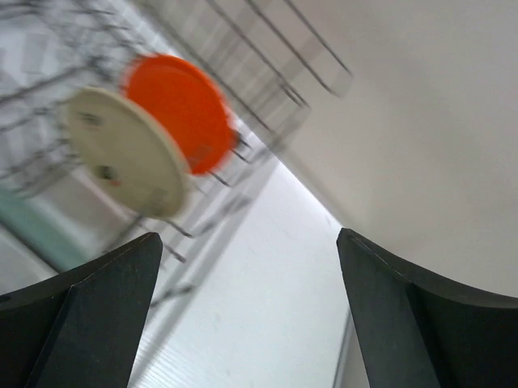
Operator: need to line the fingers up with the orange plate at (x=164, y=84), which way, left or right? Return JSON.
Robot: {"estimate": "left"}
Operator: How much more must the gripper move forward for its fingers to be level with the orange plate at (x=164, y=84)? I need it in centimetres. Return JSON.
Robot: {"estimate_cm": 24.2}
